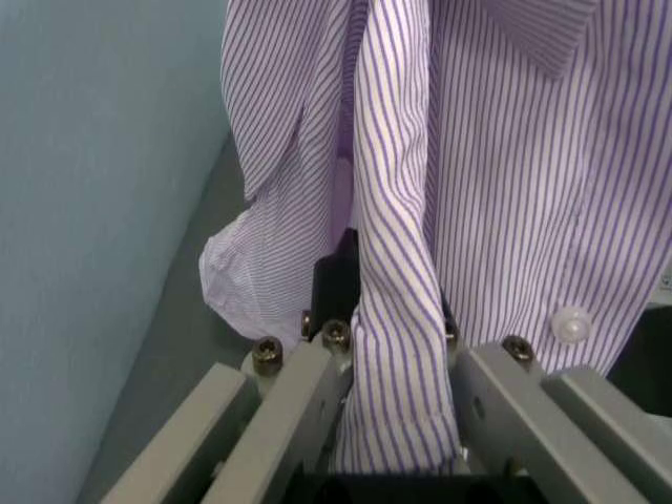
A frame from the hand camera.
### Can you tell how far point (111, 272) is from the camera?
[a] 248 mm [b] 123 mm [c] 61 mm [d] 501 mm
d

### Is point (120, 163) located more distant from the camera compared to point (164, 239)?
[a] Yes [b] No
b

### how far point (135, 77) from point (164, 239)
[a] 717 mm [b] 1345 mm [c] 382 mm [d] 204 mm
d

### Checking: how far is point (165, 146) from my camera right now?
[a] 135 mm [b] 597 mm [c] 64 mm [d] 284 mm
b

